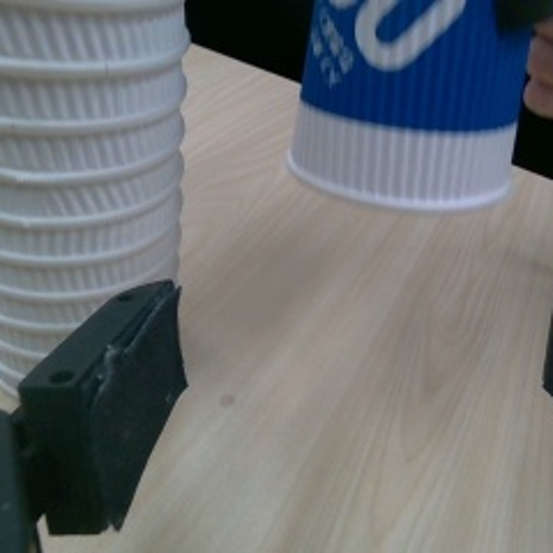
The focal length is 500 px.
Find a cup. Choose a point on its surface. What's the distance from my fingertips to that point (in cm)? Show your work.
Where the fingertips would meet: pixel (361, 305), depth ≈ 11.2 cm
Cup: pixel (415, 65), depth ≈ 13.5 cm
Ahead = object depth - fingertip depth = 13.5 - 11.2 = 2.3 cm
Right of the fingertips ≈ 1.7 cm
Down from the fingertips ≈ -6.4 cm
Distance = √(ahead² + right² + down²) = √(2.3² + 1.7² + (-6.4)²) = 7.0 cm
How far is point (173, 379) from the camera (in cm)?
9.4
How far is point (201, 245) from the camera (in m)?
0.296
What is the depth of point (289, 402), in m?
0.224
